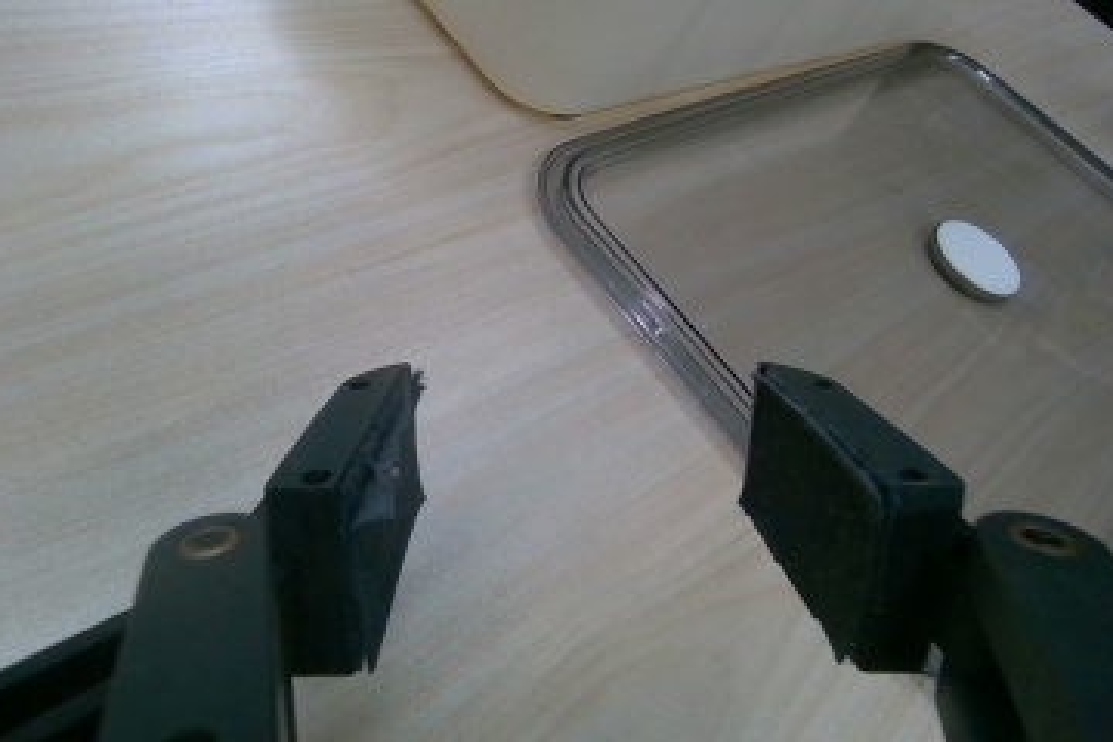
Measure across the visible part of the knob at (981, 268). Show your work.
True size ≈ 3.6 cm
Endpoints: (937, 224), (1009, 297)
Size in the image = √((1009 - 937)² + (297 - 224)²) = 103 px
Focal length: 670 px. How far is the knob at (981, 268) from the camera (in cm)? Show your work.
Depth = focal length × true size / size in the image = 670 × 3.6 / 103 = 23.4 cm
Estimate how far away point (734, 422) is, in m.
0.179
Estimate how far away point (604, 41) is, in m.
0.199
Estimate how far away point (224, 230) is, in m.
0.164
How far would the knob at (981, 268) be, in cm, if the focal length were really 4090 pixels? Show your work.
Depth = focal length × true size / size in the image = 4090 × 3.6 / 103 = 143.0 cm
